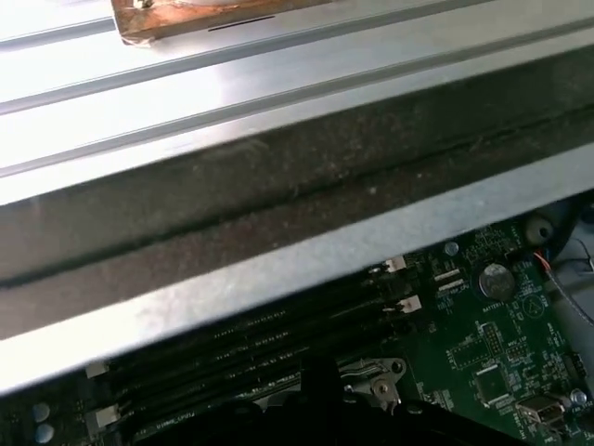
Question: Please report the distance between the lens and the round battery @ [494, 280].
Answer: The depth is 19.3cm.

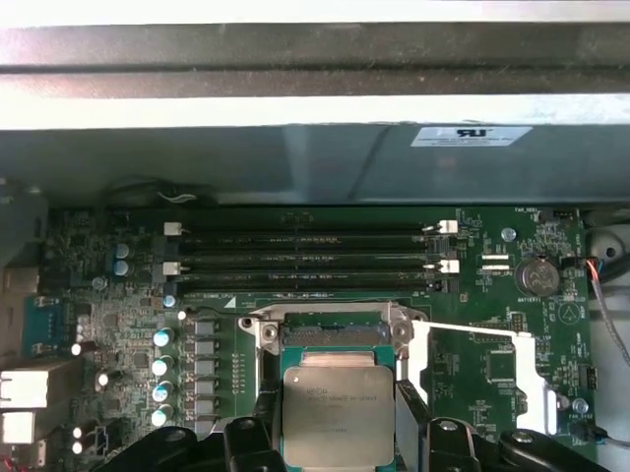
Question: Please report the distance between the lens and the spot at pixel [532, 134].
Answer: The depth is 10.9cm.

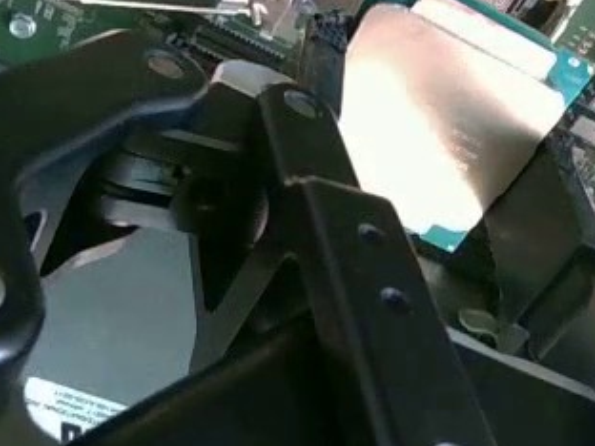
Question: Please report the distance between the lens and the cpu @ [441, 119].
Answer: The depth is 14.4cm.

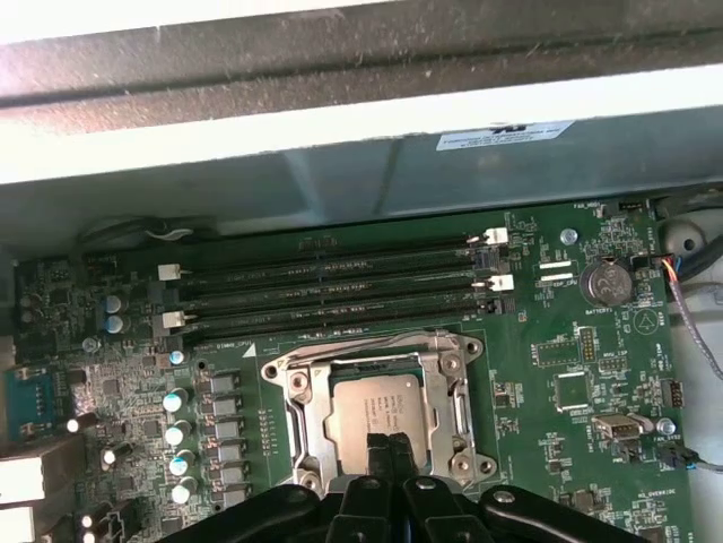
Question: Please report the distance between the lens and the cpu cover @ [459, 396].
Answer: The depth is 20.0cm.

